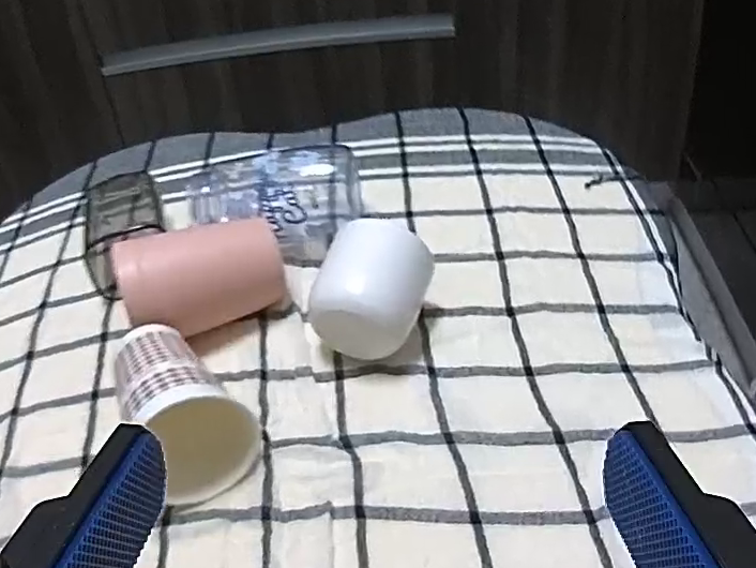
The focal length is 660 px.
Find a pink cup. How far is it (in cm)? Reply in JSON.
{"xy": [192, 280], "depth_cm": 39.8}
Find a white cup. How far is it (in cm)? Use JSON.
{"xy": [371, 285], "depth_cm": 37.3}
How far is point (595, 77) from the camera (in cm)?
101.9
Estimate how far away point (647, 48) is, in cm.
97.8
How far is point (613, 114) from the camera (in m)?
1.060
